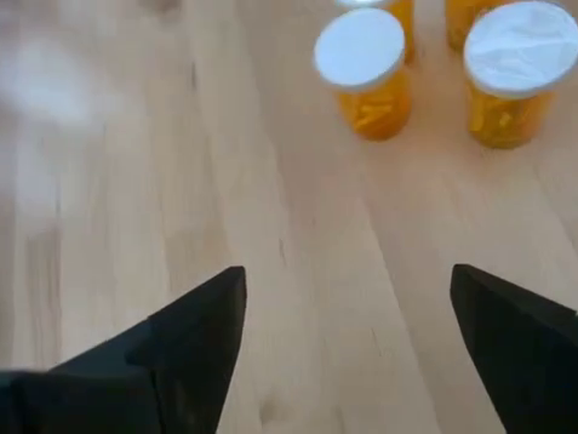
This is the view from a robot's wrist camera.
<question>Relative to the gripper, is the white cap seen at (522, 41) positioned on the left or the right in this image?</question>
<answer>right</answer>
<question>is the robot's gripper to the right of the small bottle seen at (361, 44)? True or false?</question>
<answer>false</answer>
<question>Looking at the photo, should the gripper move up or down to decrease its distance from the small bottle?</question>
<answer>up</answer>
